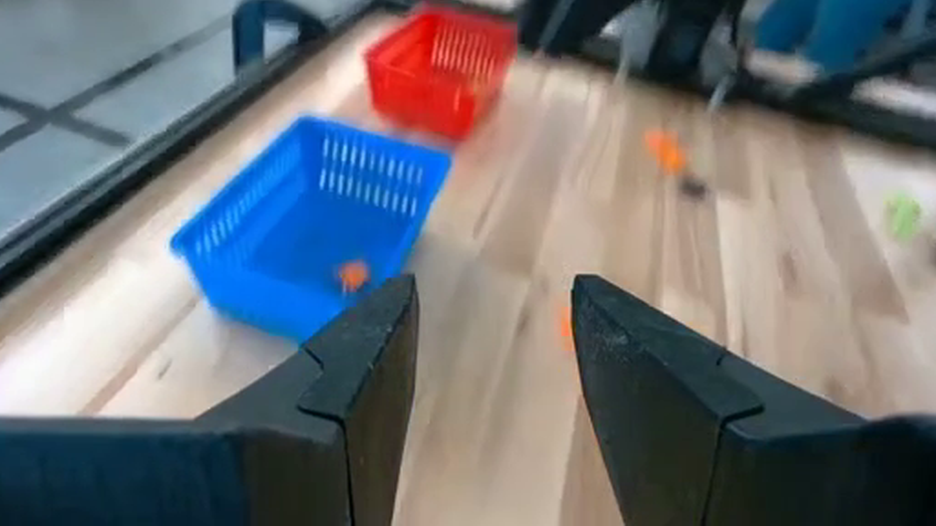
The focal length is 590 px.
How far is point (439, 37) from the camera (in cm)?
62.3
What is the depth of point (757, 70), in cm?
70.6
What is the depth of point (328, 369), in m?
0.068
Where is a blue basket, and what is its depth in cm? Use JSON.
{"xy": [320, 209], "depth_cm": 42.0}
